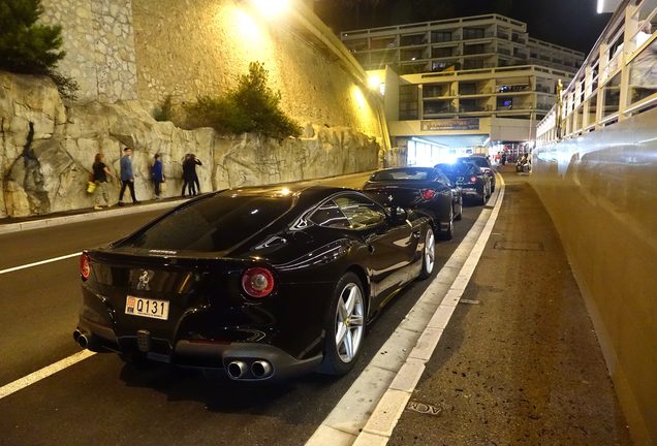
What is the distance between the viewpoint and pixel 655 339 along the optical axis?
8.20 ft

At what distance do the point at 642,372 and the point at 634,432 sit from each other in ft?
1.09

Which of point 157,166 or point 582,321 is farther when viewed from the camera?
point 157,166

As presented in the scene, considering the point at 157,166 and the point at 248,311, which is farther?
the point at 157,166

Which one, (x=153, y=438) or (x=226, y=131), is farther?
(x=226, y=131)

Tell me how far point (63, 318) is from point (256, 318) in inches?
116

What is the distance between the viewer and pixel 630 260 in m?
3.21

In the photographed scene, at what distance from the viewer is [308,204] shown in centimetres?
376

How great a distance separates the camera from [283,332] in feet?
9.42

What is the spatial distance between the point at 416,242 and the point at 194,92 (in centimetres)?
2107

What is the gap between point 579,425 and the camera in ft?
8.95

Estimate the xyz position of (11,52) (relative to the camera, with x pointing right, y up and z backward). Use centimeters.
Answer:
(-902, 487, -1327)

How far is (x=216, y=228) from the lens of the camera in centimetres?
350

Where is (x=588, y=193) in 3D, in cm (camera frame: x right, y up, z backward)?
(316, 36, -566)

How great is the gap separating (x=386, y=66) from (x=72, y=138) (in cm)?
5378

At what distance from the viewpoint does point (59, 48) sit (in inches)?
592

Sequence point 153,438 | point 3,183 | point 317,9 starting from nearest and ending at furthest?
1. point 153,438
2. point 3,183
3. point 317,9

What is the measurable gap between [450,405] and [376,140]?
4483 centimetres

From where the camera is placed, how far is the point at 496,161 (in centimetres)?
6406

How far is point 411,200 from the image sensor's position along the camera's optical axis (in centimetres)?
839

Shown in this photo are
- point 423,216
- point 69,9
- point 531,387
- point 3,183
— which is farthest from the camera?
point 69,9

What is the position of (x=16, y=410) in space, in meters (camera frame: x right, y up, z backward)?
(-1.98, -1.19, -2.95)

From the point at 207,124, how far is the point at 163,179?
202 inches
